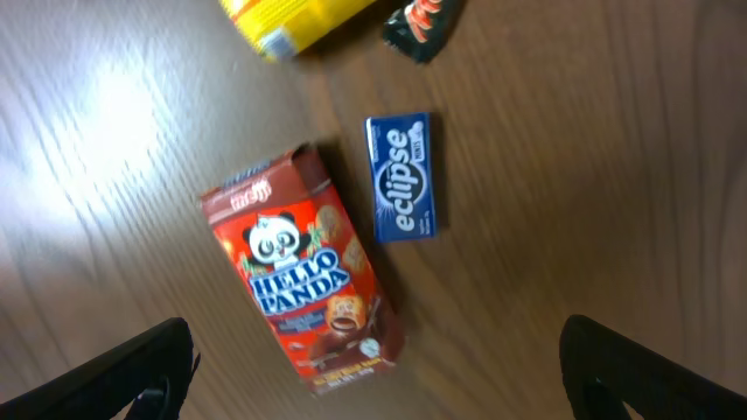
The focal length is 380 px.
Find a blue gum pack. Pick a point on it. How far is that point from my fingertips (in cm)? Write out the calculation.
Where the fingertips would meet: at (369, 347), depth ≈ 9.5 cm
Blue gum pack: at (402, 175), depth ≈ 22.7 cm
Forward = object depth - fingertip depth = 22.7 - 9.5 = 13.2 cm
Right of the fingertips ≈ 1.9 cm
Down from the fingertips ≈ -5.4 cm
Total distance = √(forward² + right² + down²) = √(13.2² + 1.9² + (-5.4)²) = 14.4 cm
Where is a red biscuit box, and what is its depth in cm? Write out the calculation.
Pixel: (302, 280)
Opposite edges: (254, 170), (355, 377)
Size in the image = √((355 - 254)² + (377 - 170)²) = 230 px
True size ≈ 14.3 cm
Depth = focal length · true size / size in the image = 380 · 14.3 / 230 = 23.6 cm
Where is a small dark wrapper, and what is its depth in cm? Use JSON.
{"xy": [423, 21], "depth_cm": 21.2}
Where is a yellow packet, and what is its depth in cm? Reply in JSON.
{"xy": [302, 23], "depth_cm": 18.4}
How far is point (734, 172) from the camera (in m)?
0.255
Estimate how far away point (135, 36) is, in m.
0.225
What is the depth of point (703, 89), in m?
0.241
